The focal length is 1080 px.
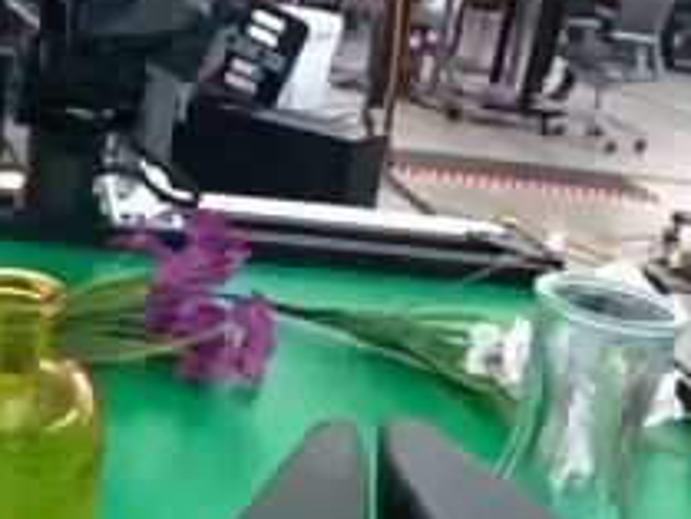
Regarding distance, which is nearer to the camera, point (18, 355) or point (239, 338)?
point (18, 355)

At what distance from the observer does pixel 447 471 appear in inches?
3.63

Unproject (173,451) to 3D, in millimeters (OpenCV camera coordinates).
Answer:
(-84, 93, 508)

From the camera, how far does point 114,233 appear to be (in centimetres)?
76.1

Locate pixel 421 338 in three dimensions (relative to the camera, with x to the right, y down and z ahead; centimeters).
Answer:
(4.3, 4.8, 64.3)

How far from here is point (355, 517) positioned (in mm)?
84

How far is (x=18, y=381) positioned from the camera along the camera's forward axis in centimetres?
30.3

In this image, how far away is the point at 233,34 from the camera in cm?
60.4

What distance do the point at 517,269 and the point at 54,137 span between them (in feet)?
1.224

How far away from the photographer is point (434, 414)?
0.599 metres

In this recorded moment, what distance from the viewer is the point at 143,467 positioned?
0.485 m

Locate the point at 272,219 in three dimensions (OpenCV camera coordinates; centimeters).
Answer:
(-6.1, -3.2, 86.9)

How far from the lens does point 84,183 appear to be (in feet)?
2.435

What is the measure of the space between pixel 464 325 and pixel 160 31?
251 mm

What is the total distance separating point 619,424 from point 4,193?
576 millimetres

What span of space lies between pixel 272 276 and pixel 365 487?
2.280 ft

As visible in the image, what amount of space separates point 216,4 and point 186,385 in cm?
21.1

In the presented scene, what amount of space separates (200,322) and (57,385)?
26.9 cm

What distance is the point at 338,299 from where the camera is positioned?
30.02 inches
